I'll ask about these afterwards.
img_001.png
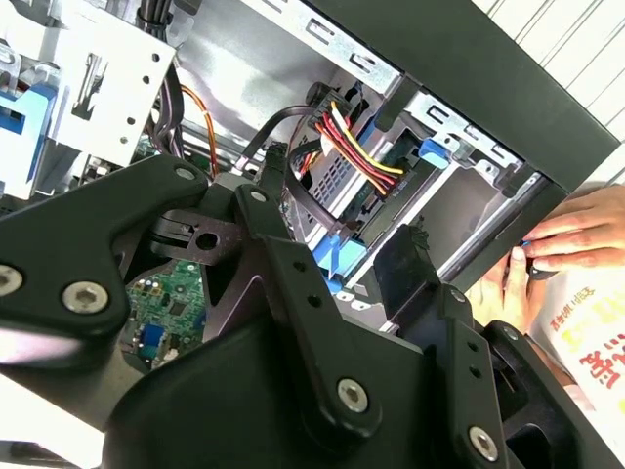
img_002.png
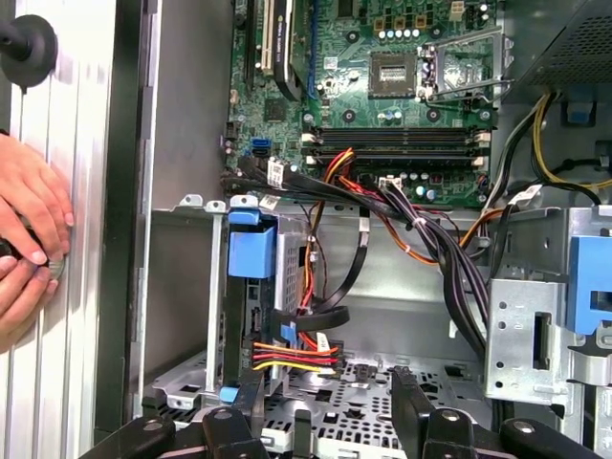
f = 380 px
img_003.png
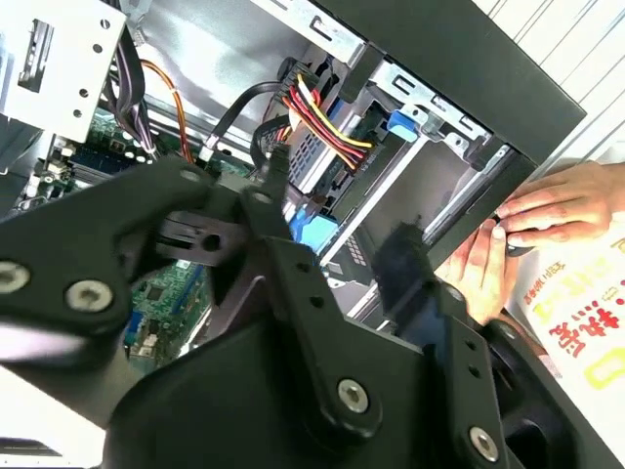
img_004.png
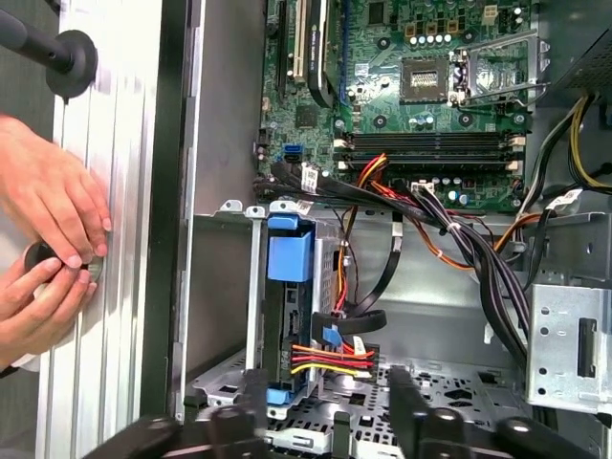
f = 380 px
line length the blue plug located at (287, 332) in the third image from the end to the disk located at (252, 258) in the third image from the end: 0.05 m
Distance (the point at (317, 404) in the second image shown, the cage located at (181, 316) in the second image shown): 0.13 m
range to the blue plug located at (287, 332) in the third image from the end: 0.18 m
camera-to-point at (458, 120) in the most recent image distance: 0.34 m
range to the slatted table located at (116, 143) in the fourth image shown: 0.45 m
